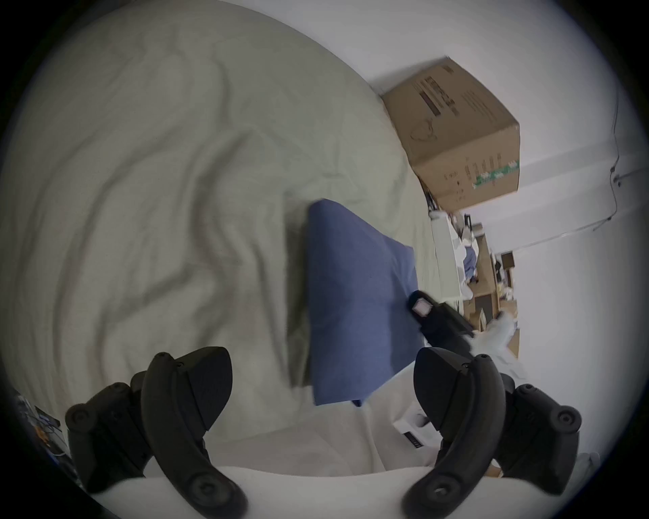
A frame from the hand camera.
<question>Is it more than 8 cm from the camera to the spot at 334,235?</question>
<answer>Yes.</answer>
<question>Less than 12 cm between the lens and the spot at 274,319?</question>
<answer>No.</answer>
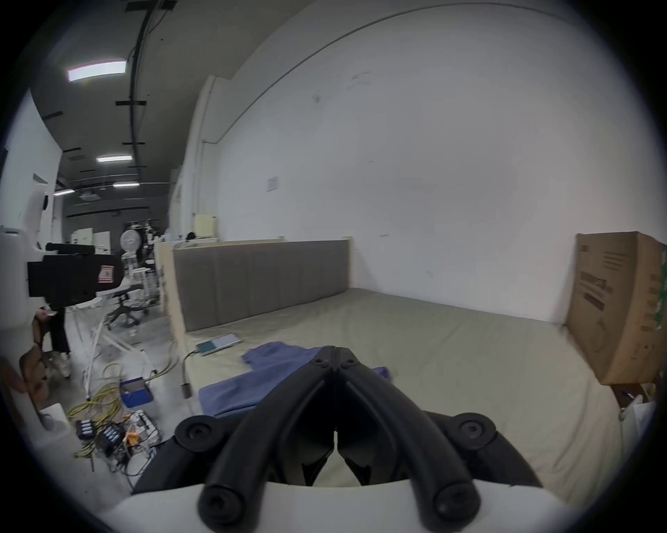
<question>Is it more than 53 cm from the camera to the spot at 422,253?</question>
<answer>Yes.</answer>
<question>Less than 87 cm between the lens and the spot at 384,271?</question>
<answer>No.</answer>
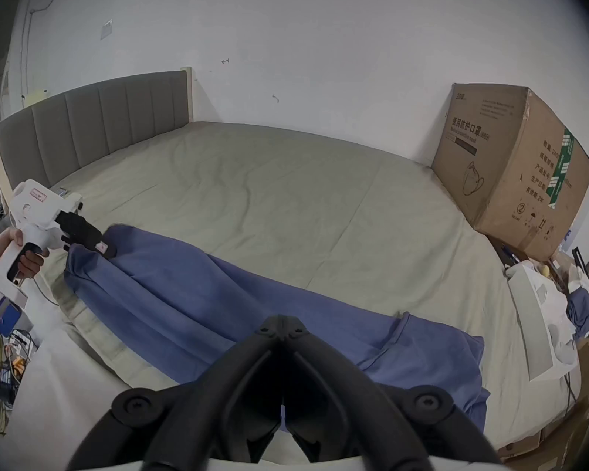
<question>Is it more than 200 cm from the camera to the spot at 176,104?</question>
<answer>No.</answer>
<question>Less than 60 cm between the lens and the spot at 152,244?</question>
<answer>Yes.</answer>
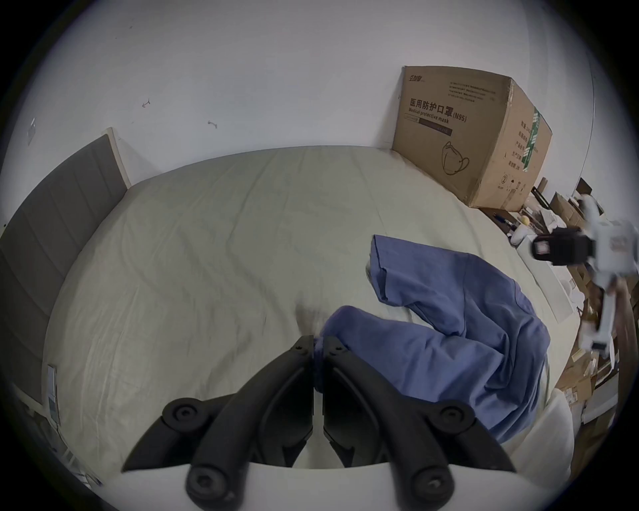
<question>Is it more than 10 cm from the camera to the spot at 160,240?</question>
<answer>Yes.</answer>
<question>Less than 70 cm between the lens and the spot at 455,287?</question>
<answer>Yes.</answer>
